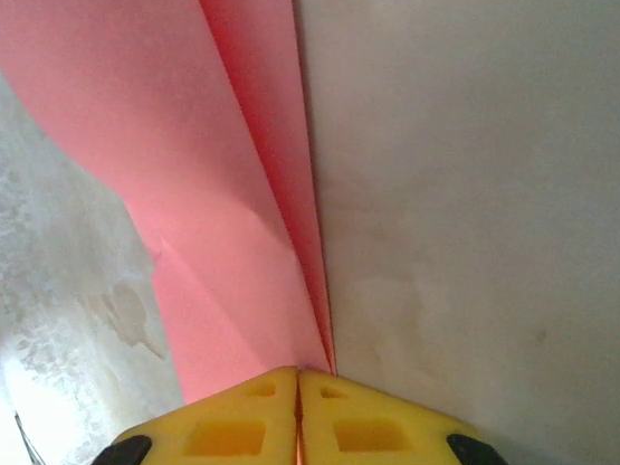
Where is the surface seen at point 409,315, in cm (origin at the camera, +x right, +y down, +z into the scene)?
(1.6, 1.3, 6.9)

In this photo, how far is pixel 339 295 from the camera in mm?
79

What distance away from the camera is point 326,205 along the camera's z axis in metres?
0.074

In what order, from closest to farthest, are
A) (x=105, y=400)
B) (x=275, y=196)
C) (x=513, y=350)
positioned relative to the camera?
1. (x=513, y=350)
2. (x=275, y=196)
3. (x=105, y=400)

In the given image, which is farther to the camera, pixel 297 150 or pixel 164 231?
pixel 164 231

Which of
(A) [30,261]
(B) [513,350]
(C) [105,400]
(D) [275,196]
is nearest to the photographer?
(B) [513,350]

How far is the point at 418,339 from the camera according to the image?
0.229ft

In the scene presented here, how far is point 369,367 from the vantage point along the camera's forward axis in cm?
8.0

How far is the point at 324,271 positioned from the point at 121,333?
0.412 ft

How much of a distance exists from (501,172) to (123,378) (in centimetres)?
18.6

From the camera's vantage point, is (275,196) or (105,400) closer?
(275,196)

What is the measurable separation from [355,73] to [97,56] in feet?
0.245

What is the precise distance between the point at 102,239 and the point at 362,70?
127 millimetres

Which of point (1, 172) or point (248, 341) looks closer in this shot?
point (248, 341)

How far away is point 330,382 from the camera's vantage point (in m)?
0.082

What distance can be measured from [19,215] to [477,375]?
0.252 metres

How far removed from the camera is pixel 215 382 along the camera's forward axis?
12.1cm

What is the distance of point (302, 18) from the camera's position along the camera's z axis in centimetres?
6.6

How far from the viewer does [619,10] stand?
41 mm

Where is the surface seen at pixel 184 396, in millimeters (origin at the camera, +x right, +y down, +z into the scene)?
(-40, 52, 139)

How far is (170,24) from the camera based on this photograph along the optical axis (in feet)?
0.273

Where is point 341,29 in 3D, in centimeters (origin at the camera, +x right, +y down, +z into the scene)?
(0.4, -2.9, 6.2)

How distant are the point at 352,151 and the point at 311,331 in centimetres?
3.7
